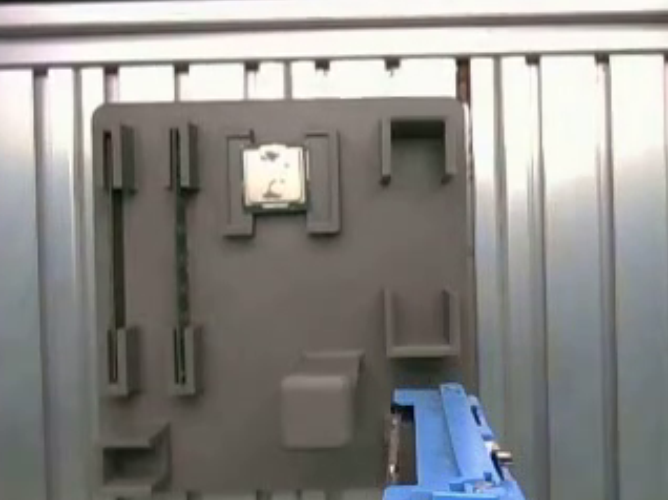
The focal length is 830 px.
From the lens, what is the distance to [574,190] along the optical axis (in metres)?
0.467

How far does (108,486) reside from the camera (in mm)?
442

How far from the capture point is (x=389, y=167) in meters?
0.447

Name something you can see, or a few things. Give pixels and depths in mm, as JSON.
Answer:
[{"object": "grey fixture plate", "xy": [284, 297], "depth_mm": 467}]

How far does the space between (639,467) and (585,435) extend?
0.037 m

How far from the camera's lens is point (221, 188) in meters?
0.467

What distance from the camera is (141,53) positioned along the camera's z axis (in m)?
0.483

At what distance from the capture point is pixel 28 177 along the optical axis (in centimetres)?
48.7

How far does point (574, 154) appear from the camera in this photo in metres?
0.467

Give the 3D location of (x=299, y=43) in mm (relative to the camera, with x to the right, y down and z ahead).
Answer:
(-19, -118, 477)

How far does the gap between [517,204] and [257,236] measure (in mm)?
148

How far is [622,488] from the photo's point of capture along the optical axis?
464 mm

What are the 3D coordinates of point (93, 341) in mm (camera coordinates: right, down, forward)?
(-136, 52, 485)

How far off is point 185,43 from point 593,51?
0.233 metres

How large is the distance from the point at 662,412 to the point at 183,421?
0.895 feet
